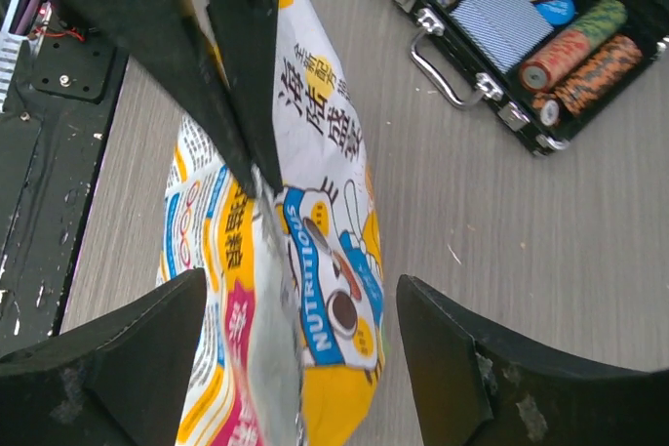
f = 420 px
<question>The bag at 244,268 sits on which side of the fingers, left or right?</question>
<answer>To grasp the bag at 244,268, the jaws have to slide left.</answer>
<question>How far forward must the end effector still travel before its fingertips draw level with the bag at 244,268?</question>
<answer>Along where the gripper points, the separation between its tips and the bag at 244,268 is 2.3 cm.</answer>
